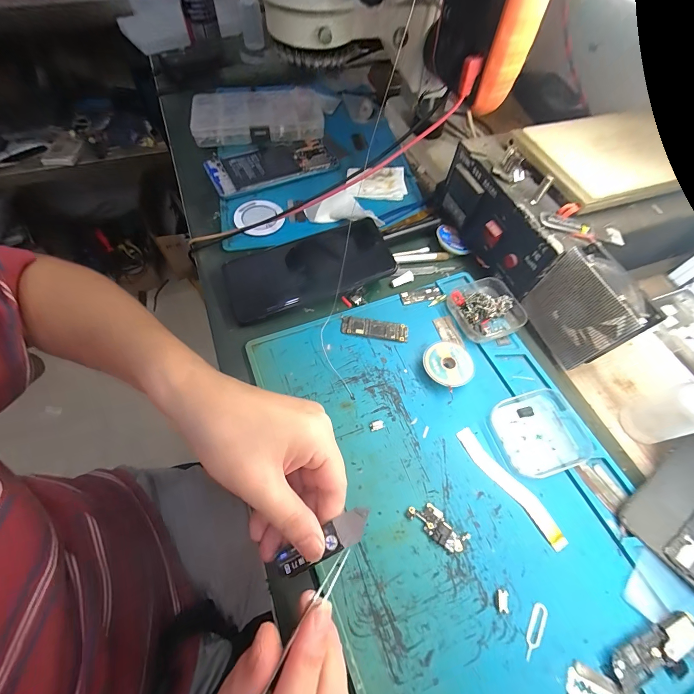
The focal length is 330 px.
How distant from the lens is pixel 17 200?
41.57 inches

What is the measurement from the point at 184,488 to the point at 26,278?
0.298 metres

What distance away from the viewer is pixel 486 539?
238 millimetres

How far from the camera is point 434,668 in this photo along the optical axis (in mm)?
201

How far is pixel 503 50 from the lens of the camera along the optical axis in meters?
0.231

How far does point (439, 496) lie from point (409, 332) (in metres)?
0.148

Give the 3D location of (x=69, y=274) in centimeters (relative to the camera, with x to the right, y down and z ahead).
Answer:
(-23.1, -6.0, 27.0)

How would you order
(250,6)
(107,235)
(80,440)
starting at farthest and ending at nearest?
(107,235) > (80,440) > (250,6)

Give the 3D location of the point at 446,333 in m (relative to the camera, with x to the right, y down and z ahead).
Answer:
(0.098, -0.013, 0.321)

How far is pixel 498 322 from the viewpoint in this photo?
12.77 inches

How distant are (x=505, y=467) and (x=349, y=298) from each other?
20.6 cm

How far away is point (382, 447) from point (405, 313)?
0.139 meters

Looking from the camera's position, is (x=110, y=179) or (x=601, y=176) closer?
(x=601, y=176)

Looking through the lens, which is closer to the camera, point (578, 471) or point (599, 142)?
point (578, 471)

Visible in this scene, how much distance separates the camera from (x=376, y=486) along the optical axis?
0.252 m

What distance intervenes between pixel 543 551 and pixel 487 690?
0.091 meters

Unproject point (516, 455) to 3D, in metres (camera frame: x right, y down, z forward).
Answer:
(0.139, 0.089, 0.267)

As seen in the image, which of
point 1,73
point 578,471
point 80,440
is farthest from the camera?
point 80,440

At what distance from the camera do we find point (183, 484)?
1.412ft

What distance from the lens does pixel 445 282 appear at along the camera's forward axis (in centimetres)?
35.0

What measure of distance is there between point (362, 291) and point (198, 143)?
12.35 inches

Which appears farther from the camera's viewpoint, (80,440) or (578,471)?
(80,440)

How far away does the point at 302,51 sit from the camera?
1.021ft
